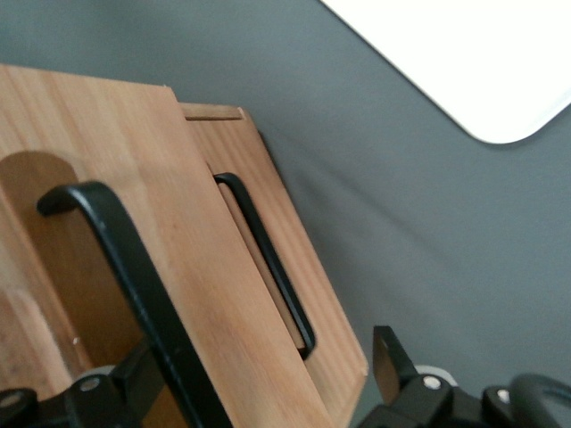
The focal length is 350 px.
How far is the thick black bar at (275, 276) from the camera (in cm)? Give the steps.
Real span ~ 15.6 cm
Opposite edges: (225, 173), (312, 351)
Apparent span = sqrt((312 - 225)**2 + (351 - 173)**2) = 198 px
Distance from the camera = focal length * real span / apparent span = 350 * 15.6 / 198 = 27.6 cm
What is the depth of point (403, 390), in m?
0.093
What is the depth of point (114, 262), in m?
0.114
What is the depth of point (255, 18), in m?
0.366
